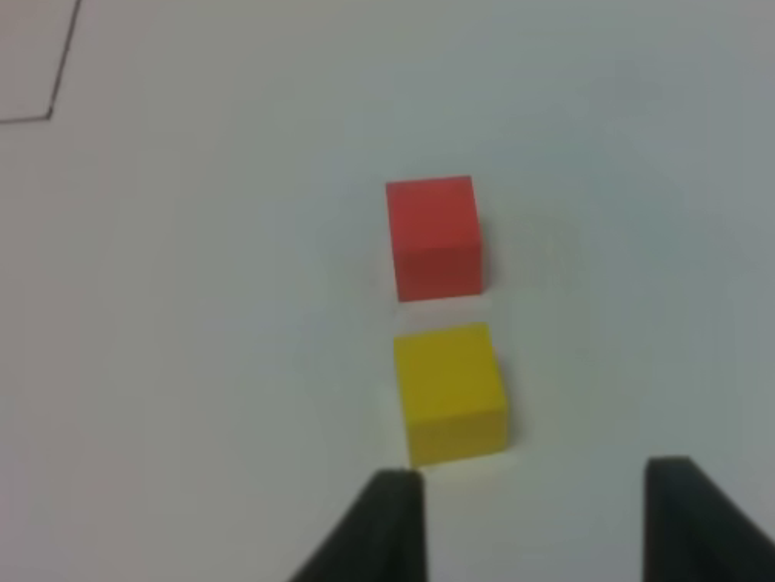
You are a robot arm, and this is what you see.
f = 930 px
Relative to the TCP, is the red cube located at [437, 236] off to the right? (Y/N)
N.
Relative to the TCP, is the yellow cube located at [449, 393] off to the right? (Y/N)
N.
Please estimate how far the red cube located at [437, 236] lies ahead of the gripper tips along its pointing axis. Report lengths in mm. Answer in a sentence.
To be level with the red cube located at [437, 236], the gripper must still advance 292 millimetres.
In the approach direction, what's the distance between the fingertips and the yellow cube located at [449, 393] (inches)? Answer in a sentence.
Only counting the approach direction, the yellow cube located at [449, 393] is forward of the fingertip plane by 8.8 inches.
